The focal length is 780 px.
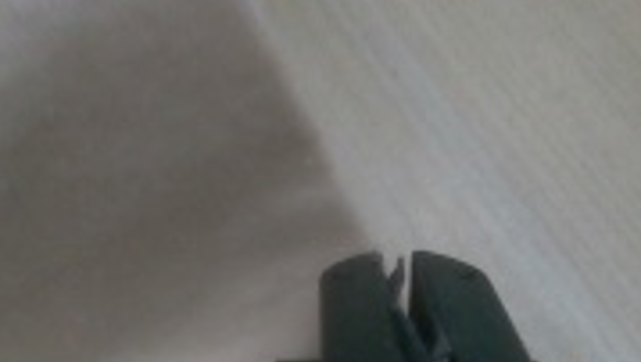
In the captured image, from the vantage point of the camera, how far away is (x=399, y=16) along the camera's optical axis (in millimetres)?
148

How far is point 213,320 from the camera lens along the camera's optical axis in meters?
0.103

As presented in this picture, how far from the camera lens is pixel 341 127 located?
137 millimetres

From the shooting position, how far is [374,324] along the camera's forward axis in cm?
8.0

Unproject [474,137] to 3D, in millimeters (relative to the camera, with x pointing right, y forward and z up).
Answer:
(26, 133, 7)

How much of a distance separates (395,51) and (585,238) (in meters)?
0.048

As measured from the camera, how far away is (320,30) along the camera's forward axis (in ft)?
0.486

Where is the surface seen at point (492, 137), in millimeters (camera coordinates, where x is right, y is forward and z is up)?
(29, 133, 7)

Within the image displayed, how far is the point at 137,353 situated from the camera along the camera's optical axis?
101mm

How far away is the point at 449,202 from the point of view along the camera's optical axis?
127 mm

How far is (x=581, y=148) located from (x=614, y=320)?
0.030 meters

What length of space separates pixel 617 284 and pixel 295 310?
50 millimetres

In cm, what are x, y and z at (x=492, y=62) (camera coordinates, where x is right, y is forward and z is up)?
(3.0, 14.1, 2.1)

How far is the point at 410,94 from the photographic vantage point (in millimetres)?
139

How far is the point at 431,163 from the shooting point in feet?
0.431
